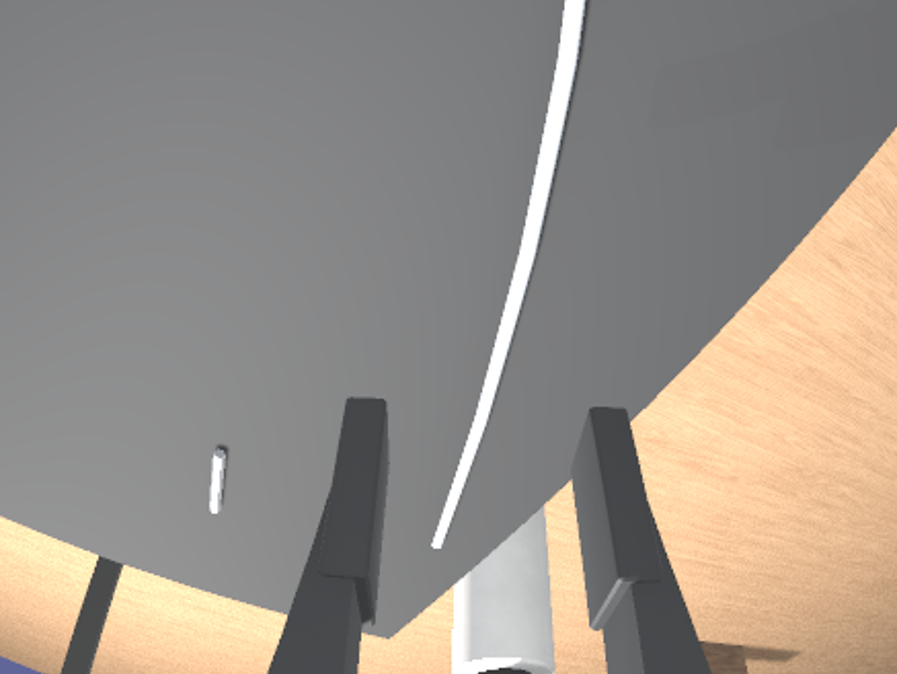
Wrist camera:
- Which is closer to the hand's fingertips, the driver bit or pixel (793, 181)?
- Pixel (793, 181)
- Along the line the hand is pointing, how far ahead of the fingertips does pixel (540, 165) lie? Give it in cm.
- 10.7 cm
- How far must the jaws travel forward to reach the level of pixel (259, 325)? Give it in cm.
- 11.4 cm
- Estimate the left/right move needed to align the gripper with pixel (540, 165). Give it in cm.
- Right by 2.1 cm
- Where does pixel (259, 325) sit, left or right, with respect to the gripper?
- Left
